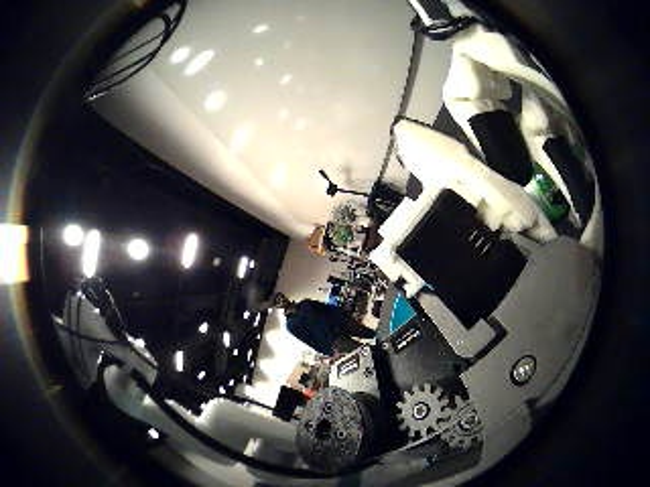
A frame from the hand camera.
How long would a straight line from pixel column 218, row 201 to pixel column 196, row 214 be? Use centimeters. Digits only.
58.2
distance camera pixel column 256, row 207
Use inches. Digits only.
122.2
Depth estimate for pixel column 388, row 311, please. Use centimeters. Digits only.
52.7
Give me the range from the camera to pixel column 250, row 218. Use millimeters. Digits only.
4339
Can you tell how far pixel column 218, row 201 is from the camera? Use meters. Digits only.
3.031
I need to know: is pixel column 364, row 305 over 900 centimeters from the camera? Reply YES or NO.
NO
